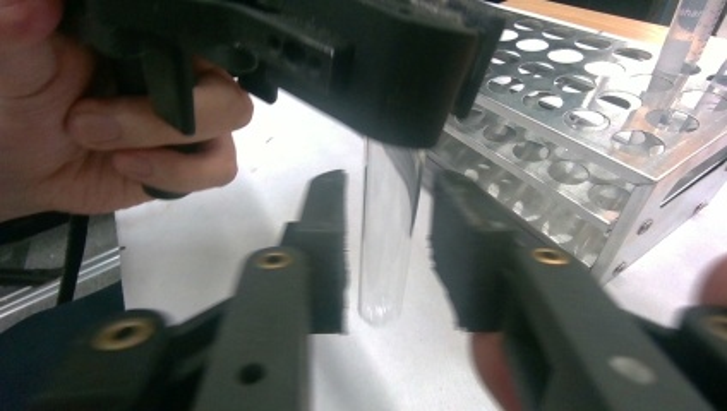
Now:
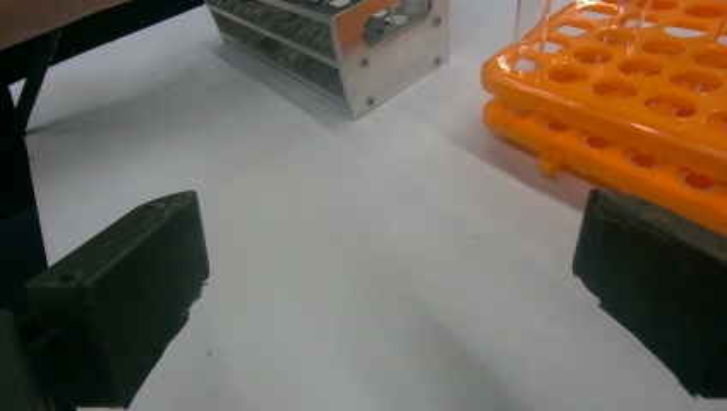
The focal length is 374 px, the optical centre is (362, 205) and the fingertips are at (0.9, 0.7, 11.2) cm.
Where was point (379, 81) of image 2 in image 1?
[643, 243]
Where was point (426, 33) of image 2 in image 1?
[712, 179]
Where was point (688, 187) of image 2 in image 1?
out of view
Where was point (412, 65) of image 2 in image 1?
[678, 217]
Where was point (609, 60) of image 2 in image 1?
out of view
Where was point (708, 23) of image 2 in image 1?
out of view
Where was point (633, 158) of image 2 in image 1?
out of view
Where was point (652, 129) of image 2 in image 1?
out of view
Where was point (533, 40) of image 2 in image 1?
out of view
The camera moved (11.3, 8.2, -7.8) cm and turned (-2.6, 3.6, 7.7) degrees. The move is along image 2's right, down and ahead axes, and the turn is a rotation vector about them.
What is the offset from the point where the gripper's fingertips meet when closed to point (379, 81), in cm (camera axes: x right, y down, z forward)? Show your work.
Match in image 1: (643, 243)
Lens distortion: small
With the camera's turn undone = (643, 243) rotated by (2.6, -3.6, -7.7) degrees = (609, 190)
Parallax in x = 609 - 379 = 230 px
Pixels from centre = 609 - 362 = 247 px
Depth = (focal length * move right - pixels from centre * move ahead) / parallax = (374 * 11.3 - 247 * (-7.8)) / 230 = (4226.2 - (-1926.6)) / 230 = 6152.8 / 230 = 26.8 cm
Right of the camera = (x - centre x) * depth / focal length = (379 - 362) * 26.8 / 374 = 1.2 cm
Down from the camera = (y - centre y) * depth / focal length = (81 - 205) * 26.8 / 374 = -8.9 cm
From the fingertips = (right, down, depth) - fingertips = (1.2, -8.9, 26.8) - (0.9, 0.7, 11.2) = (0.3, -9.6, 15.6) cm
Between the fingers? no
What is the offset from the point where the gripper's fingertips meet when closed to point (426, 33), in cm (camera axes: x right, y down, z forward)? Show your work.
Match in image 1: (712, 179)
Lens distortion: small
With the camera's turn undone = (712, 179) rotated by (2.6, -3.6, -7.7) degrees = (665, 121)
Parallax in x = 665 - 426 = 239 px
Pixels from centre = 665 - 362 = 303 px
Depth = (focal length * move right - pixels from centre * move ahead) / parallax = (374 * 11.3 - 303 * (-7.8)) / 239 = (4226.2 - (-2363.4)) / 239 = 6589.6 / 239 = 27.6 cm
Right of the camera = (x - centre x) * depth / focal length = (426 - 362) * 27.6 / 374 = 4.7 cm
Down from the camera = (y - centre y) * depth / focal length = (33 - 205) * 27.6 / 374 = -12.7 cm
From the fingertips = (right, down, depth) - fingertips = (4.7, -12.7, 27.6) - (0.9, 0.7, 11.2) = (3.8, -13.4, 16.4) cm
Between the fingers? no
